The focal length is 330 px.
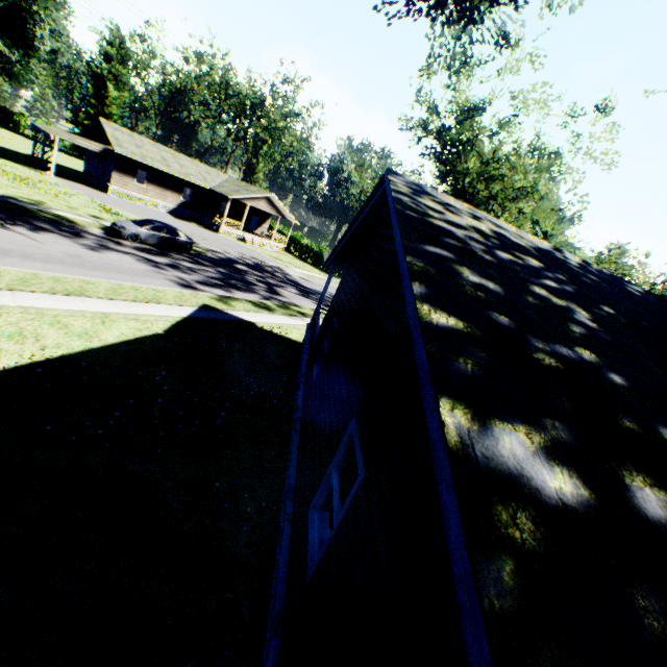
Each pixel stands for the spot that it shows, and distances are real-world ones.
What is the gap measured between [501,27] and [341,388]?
22867mm

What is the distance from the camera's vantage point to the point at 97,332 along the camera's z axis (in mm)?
10336

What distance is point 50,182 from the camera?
2855cm

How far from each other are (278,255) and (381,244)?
38157mm

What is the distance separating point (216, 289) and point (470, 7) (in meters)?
20.8

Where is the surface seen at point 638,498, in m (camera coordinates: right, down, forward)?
(1.24, 0.67, 1.36)

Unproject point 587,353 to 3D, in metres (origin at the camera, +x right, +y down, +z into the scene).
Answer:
(1.83, 0.15, 2.41)

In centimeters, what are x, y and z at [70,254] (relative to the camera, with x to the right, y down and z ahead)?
(-1210, -362, 1534)

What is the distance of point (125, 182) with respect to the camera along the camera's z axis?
34812 millimetres

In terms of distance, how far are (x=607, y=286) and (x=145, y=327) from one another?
1275cm

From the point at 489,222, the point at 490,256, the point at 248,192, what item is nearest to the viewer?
the point at 490,256

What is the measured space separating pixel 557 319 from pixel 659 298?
5131 millimetres

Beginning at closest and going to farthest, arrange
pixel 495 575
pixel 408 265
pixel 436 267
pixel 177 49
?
pixel 495 575 → pixel 408 265 → pixel 436 267 → pixel 177 49

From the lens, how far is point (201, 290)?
18.1 metres

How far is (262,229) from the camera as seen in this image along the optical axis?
4891 centimetres

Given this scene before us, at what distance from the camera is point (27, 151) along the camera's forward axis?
132ft

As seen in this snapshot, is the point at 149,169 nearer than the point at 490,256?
No

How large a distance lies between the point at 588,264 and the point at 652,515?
573 centimetres

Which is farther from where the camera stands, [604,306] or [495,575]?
[604,306]

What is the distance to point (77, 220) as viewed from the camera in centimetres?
2073

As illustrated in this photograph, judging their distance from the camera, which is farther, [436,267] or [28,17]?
[28,17]

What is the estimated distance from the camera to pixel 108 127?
3450 cm

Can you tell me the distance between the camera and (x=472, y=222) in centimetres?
459
